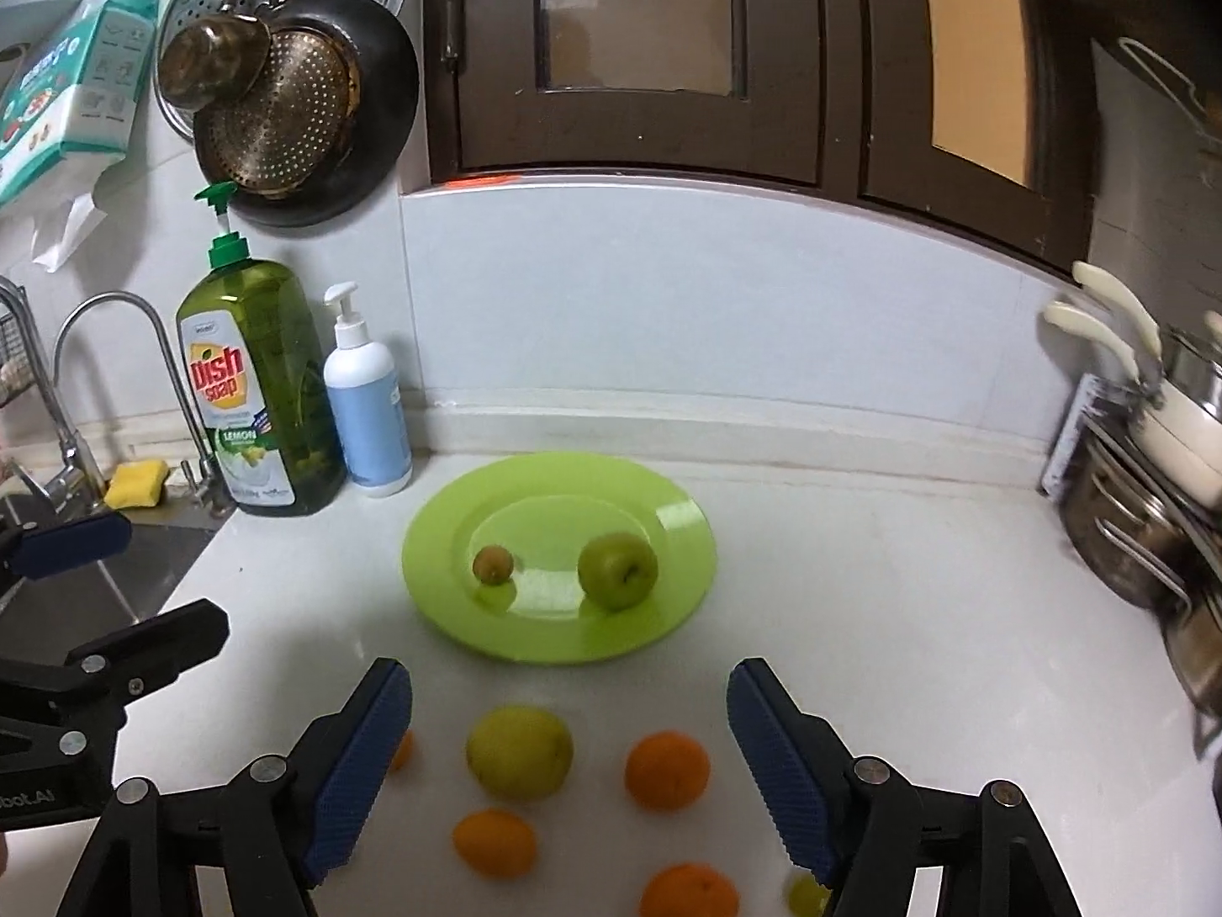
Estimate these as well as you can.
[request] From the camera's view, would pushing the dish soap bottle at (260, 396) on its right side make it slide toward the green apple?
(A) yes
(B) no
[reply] (B)
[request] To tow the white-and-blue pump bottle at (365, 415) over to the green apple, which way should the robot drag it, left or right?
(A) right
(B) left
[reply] (A)
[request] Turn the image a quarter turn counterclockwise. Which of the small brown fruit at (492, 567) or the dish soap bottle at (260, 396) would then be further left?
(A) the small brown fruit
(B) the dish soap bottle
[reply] (B)
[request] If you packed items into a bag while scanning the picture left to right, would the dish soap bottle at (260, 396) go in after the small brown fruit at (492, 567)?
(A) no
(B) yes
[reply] (A)
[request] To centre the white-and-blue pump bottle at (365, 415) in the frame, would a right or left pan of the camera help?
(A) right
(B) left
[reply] (B)
